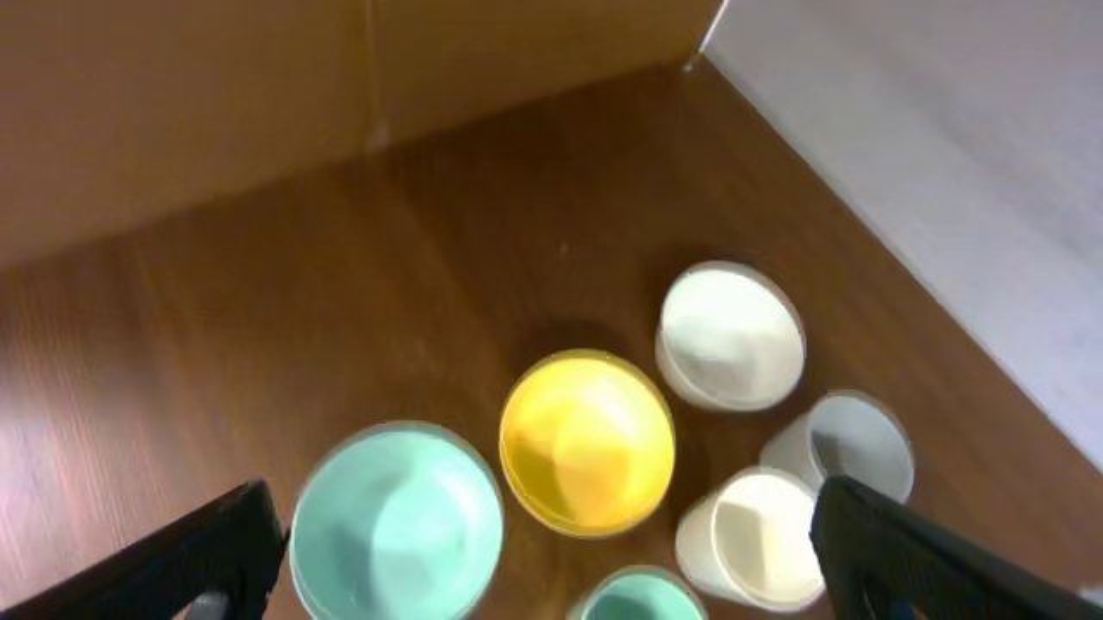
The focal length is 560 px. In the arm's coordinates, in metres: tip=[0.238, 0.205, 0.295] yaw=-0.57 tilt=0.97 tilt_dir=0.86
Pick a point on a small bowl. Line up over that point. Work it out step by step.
Small bowl: at (588, 429)
Going straight down, the gripper lands at: (459, 585)
Gap right in the image ≈ 0.089 m
Gap up in the image ≈ 0.109 m
Image right, in the arm's axes = (cos(yaw), sin(yaw)) = (cos(-0.57), sin(-0.57)) = (0.842, -0.540)
Image up, in the arm's axes = (-sin(yaw), cos(yaw)) = (0.540, 0.842)
Move = gap right × image right + gap up × image up = 0.089 × (0.842, -0.540) + 0.109 × (0.540, 0.842) = (0.134, 0.044) m
Target = tip + move = (0.238, 0.205) + (0.134, 0.044) = (0.372, 0.249) m
Distance to move = √(0.134² + 0.044²) = 0.141 m
Lined up before moving (within 0.02 m)? 0.141 ≥ 0.02, so no
